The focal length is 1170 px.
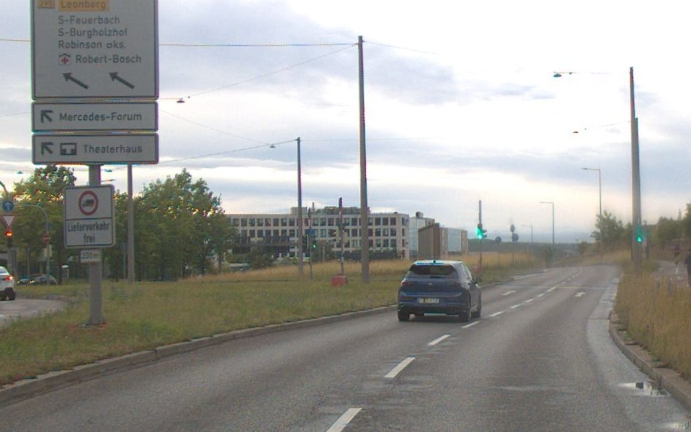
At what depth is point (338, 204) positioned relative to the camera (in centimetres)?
7028

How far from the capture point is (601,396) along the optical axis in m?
11.8

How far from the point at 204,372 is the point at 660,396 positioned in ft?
18.2

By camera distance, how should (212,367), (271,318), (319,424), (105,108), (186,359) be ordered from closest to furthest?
(319,424)
(212,367)
(186,359)
(105,108)
(271,318)

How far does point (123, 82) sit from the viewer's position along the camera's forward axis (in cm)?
2051

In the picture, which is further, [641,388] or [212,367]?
[212,367]

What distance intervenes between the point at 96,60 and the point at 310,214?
5803 cm

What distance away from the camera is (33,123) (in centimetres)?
2017

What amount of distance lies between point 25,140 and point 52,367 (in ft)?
24.7

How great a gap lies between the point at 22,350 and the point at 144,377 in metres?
2.10

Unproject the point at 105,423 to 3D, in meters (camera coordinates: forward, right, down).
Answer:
(10.20, -2.01, 1.67)

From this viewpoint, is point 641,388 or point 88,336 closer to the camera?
point 641,388

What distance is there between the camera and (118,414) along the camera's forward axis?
35.2 ft

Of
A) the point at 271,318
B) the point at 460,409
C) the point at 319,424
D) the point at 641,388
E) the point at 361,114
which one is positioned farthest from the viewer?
the point at 361,114

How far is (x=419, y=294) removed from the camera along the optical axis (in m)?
27.5

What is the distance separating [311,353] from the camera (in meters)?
16.9

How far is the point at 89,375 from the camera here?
1389 centimetres

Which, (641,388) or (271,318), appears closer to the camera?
(641,388)

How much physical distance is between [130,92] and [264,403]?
10206 millimetres

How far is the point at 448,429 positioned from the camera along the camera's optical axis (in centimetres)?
983

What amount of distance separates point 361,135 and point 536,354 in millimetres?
42607

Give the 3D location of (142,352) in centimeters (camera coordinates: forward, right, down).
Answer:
(1652, -276, 179)

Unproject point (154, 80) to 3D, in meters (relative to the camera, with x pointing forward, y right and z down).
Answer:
(20.54, -3.20, -2.19)
